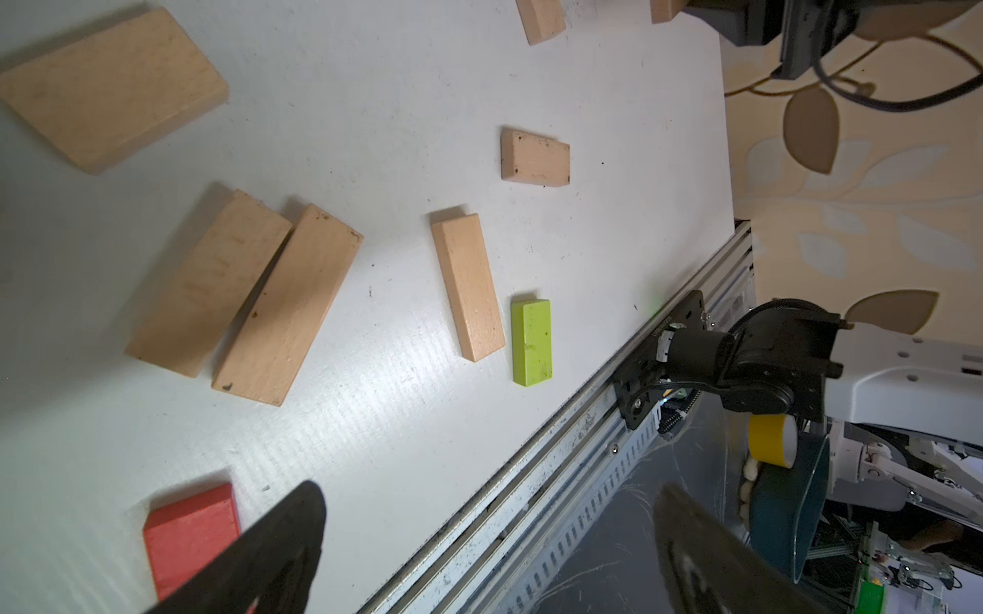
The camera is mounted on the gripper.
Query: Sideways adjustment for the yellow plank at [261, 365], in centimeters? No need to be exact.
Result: Just about 10 centimeters to the left.
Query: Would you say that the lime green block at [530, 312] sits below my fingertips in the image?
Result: No.
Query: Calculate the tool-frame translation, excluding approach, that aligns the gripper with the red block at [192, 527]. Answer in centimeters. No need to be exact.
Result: Aligning the claw with the red block at [192, 527] in gripper coordinates takes 13 centimeters to the left and 6 centimeters down.
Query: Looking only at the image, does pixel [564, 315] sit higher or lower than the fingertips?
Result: Pixel [564, 315] is higher in the image.
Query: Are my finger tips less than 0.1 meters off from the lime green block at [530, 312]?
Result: No.
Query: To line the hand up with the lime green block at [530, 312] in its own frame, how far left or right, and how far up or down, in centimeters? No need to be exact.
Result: You'd move 3 centimeters to the right and 3 centimeters down.
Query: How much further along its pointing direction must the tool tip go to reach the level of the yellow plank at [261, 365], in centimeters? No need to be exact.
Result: 6 centimeters from the fingertips.
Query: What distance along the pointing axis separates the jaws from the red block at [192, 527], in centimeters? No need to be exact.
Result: 3 centimeters from the fingertips.
